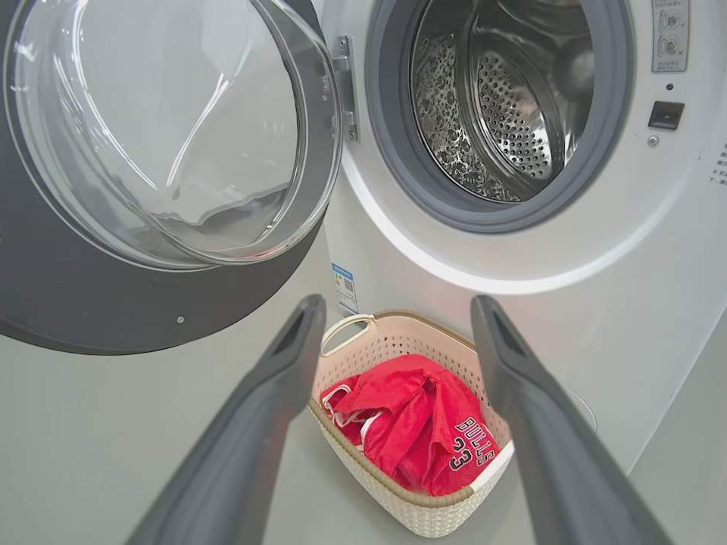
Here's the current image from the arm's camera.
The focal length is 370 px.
Please tell me the depth of the spot at 615,70 as seen from the camera. Answer in a sentence.
Answer:
In this image, the depth of the spot at 615,70 is roughly 321 mm.
i need the depth for the spot at 494,181
Answer in a sentence.
Answer:
Seen from the camera, the spot at 494,181 lies at a depth of 479 mm.
What's the 3D distance the spot at 154,288 to the spot at 140,167? Answer in a sentence.
Answer:
A straight line from the spot at 154,288 to the spot at 140,167 would be 112 mm long.
